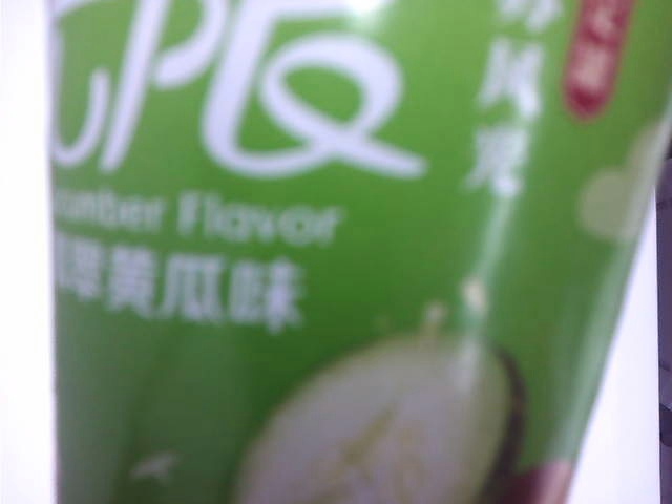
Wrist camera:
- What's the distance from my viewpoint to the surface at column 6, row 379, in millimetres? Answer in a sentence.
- From the lens, the surface at column 6, row 379 is about 321 millimetres away.
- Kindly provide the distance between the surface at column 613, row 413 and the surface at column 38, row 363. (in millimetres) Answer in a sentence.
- A string stretched from the surface at column 613, row 413 to the surface at column 38, row 363 would measure 370 millimetres.
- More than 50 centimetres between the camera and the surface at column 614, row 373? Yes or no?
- no
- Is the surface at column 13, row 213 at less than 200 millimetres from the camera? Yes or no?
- no
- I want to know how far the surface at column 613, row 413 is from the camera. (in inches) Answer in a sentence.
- Measured from the camera, the surface at column 613, row 413 is 11.5 inches away.
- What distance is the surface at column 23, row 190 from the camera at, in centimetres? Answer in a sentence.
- The surface at column 23, row 190 has a depth from the camera of 32.2 centimetres.
